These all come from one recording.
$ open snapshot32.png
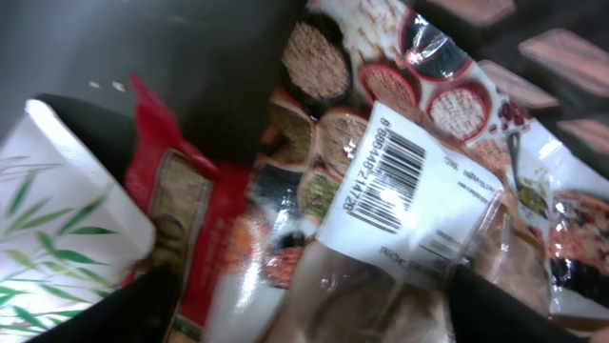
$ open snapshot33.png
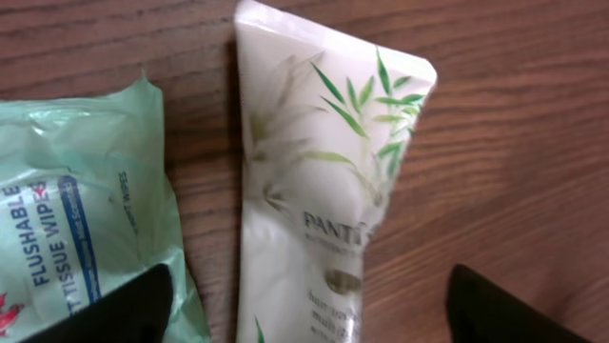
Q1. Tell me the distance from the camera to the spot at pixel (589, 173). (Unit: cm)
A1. Roughly 21 centimeters from the viewpoint.

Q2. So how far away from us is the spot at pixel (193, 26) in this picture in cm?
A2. I'd say 12 centimeters.

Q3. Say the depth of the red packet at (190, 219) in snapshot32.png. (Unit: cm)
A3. I'd say 9 centimeters.

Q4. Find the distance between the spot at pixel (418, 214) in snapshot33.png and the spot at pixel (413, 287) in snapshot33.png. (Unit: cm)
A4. Estimated: 4 centimeters.

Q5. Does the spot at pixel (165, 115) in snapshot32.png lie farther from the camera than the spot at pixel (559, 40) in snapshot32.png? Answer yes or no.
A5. Yes

